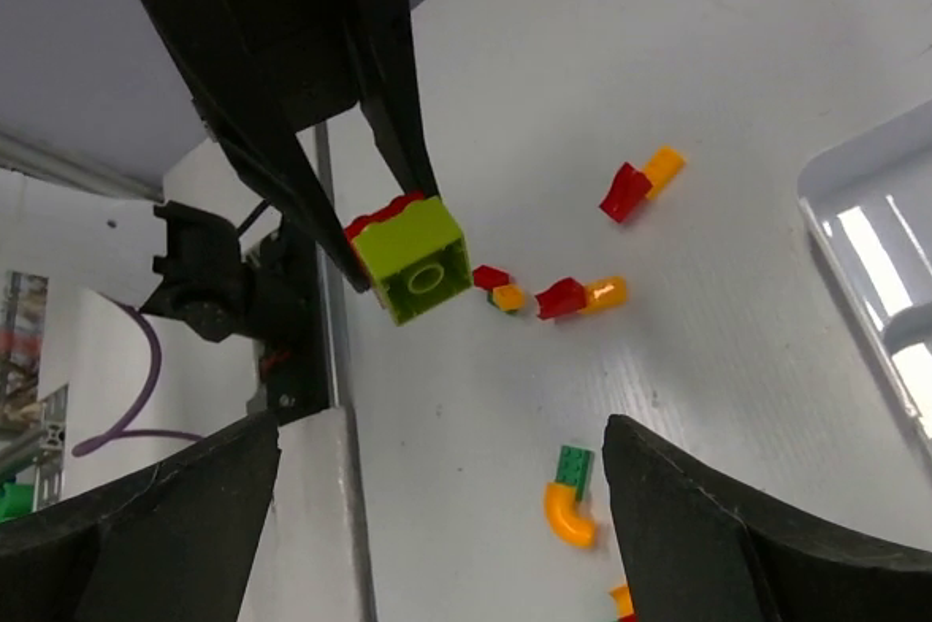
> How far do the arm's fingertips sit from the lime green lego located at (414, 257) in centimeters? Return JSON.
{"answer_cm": 6.4}
